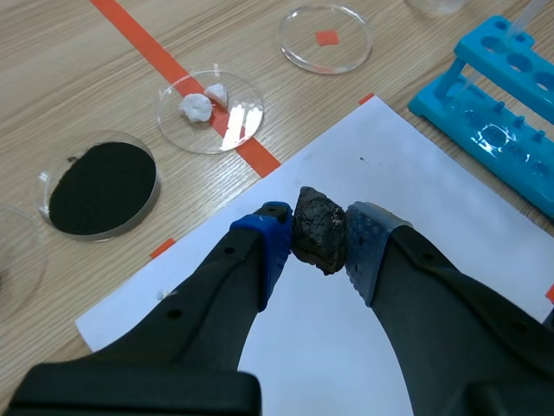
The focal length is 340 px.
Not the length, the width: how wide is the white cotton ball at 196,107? 0.03 m
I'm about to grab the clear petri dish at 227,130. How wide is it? 0.09 m
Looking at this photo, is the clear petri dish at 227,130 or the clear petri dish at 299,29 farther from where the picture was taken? the clear petri dish at 299,29
